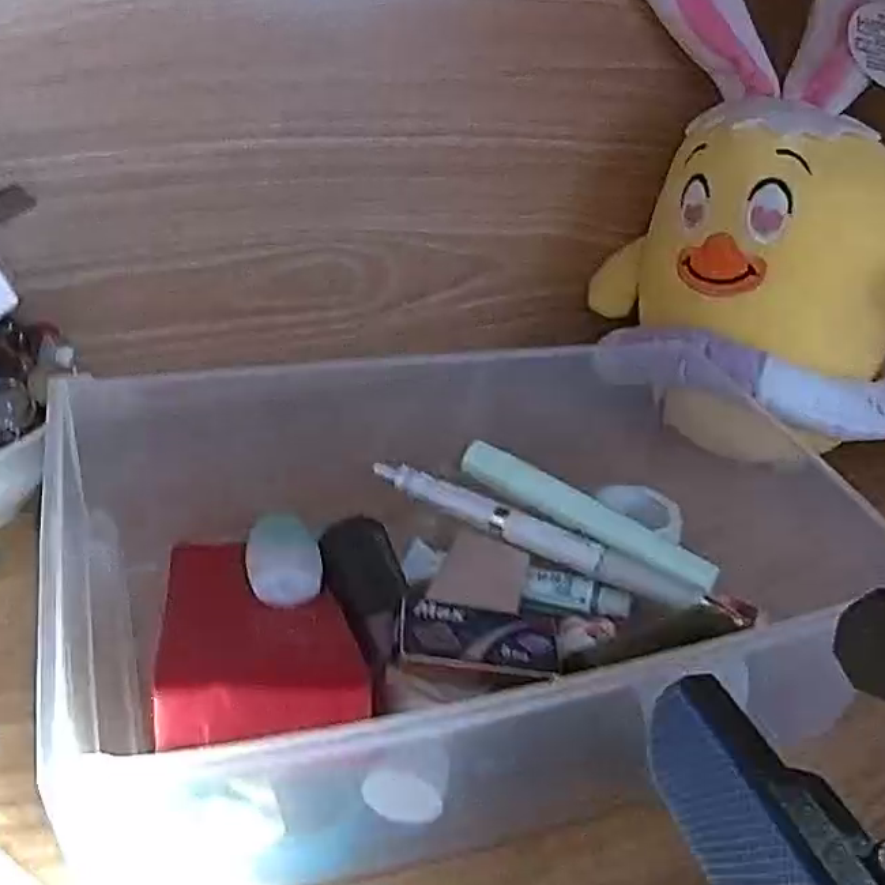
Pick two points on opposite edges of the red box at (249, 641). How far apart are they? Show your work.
Real span ≈ 5.4 cm
Edge pixels: (158, 648), (353, 635)
Apparent span = √((353 − 158)² + (648 − 635)²) = 195 px
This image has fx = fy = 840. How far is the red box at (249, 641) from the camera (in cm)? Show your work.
Depth = focal length × real span ÷ apparent span = 840 × 5.4 ÷ 195 = 23.3 cm
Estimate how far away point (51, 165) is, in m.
0.330
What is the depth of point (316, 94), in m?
0.351
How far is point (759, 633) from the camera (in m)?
0.190
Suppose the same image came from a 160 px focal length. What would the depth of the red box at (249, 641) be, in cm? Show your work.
Depth = focal length × real span ÷ apparent span = 160 × 5.4 ÷ 195 = 4.4 cm
